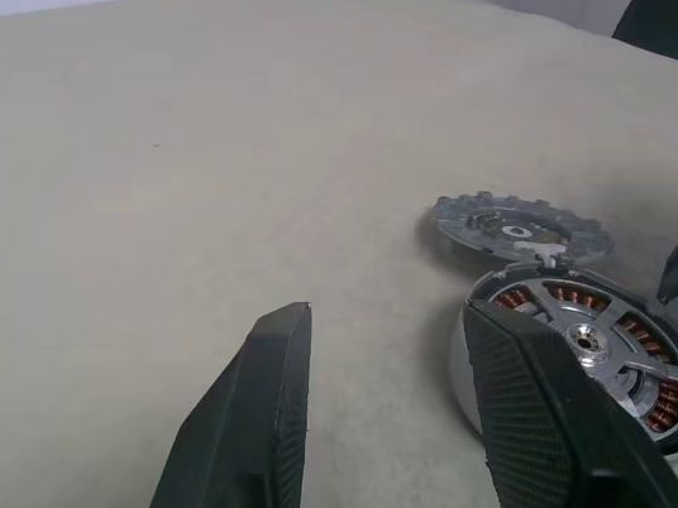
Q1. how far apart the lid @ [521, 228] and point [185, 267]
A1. 6.3 in.

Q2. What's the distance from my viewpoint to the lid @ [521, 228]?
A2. 9.5 in.

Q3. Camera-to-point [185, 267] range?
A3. 9.0 in.

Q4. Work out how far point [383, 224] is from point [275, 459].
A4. 8.3 in.

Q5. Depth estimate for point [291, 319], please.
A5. 3.5 in.

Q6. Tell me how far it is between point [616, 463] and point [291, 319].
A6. 2.1 in.

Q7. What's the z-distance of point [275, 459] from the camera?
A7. 2.5 in.

